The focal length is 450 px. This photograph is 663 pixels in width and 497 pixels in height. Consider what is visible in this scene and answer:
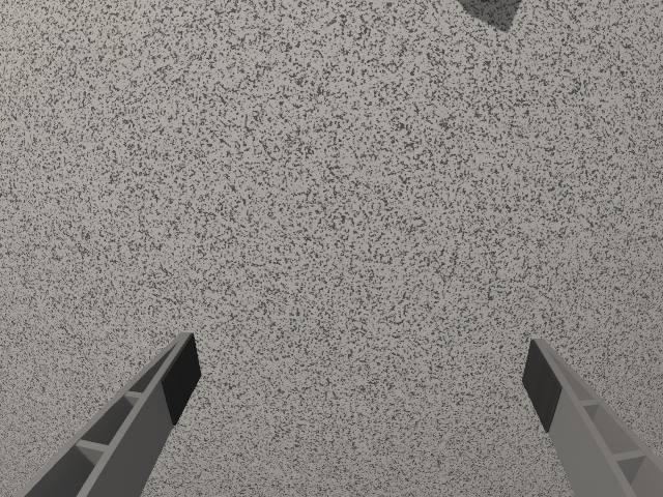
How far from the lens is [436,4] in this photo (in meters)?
0.205

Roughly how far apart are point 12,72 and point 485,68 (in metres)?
0.282

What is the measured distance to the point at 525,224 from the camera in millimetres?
243

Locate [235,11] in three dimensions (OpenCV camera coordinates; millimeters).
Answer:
(-52, -123, 211)

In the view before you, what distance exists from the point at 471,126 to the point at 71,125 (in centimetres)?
22.9

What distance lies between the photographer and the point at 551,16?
203 mm

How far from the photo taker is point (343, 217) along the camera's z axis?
246mm

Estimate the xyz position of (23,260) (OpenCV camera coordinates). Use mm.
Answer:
(-213, 8, 263)

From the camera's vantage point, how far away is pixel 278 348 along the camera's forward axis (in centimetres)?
27.5

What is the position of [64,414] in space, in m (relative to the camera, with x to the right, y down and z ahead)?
(-0.219, 0.133, 0.308)

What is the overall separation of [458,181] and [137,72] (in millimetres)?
188

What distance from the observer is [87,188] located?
245 millimetres

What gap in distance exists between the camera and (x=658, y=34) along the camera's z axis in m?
0.199

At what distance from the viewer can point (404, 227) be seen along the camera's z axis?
24.6 cm

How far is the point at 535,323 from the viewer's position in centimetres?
26.4

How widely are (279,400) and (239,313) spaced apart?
0.224 ft

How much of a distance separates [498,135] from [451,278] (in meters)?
0.086
